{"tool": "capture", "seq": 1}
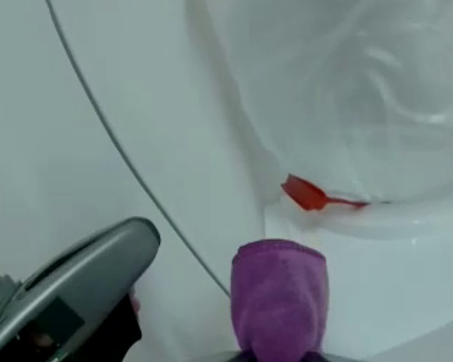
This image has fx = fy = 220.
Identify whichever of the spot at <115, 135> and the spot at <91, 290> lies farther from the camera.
spot at <115, 135>
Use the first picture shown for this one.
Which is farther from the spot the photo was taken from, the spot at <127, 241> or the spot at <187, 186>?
spot at <187, 186>
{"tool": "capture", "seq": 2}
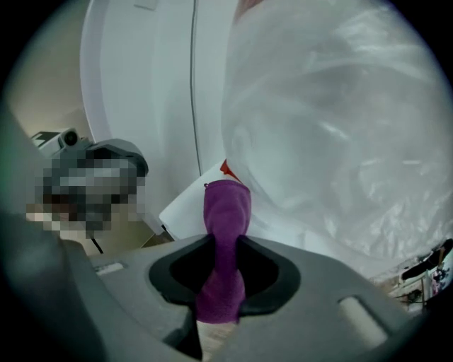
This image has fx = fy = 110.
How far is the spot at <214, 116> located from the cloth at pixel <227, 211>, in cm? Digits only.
32.0
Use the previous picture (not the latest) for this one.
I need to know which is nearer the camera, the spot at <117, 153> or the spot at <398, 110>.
spot at <398, 110>
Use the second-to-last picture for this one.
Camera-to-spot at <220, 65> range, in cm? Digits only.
32.0
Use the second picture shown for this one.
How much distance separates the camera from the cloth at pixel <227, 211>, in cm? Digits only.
9.0
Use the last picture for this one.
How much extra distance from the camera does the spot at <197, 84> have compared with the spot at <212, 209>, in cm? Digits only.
17.3
